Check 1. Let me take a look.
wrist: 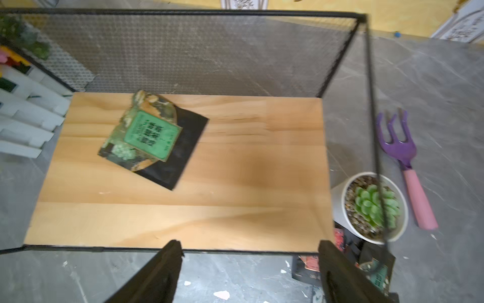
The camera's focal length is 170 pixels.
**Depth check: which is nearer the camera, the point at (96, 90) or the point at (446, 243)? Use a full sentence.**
Of the point at (96, 90) and the point at (446, 243), nearest the camera position is the point at (96, 90).

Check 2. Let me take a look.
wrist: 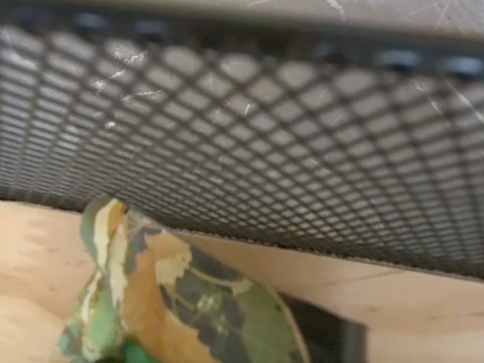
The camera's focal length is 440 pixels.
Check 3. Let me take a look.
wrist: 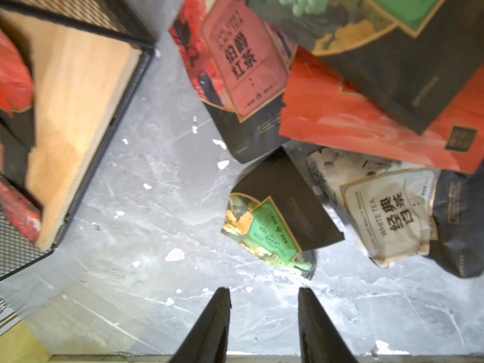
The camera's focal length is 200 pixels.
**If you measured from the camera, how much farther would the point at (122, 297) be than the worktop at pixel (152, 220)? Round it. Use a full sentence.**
Subtracting the depth of the worktop at pixel (152, 220) from that of the point at (122, 297) gives 0.08 metres.

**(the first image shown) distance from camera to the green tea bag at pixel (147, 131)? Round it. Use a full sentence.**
Measured from the camera, the green tea bag at pixel (147, 131) is 0.18 metres away.

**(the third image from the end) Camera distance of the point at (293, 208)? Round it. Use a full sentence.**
The point at (293, 208) sits 0.17 metres from the camera.

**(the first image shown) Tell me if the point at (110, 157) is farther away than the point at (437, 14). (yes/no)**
no

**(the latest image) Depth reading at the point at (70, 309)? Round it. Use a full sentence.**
The range from the camera to the point at (70, 309) is 0.37 metres.

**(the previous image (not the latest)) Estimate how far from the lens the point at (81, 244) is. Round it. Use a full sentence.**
As far as I can tell, the point at (81, 244) is 0.10 metres from the camera.

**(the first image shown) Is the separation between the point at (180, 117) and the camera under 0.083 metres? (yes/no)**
no

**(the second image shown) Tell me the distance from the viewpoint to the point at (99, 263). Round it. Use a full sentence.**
The photo places the point at (99, 263) at a depth of 0.09 metres.

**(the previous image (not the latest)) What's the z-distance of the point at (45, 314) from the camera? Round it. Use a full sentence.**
The point at (45, 314) is at a depth of 0.10 metres.

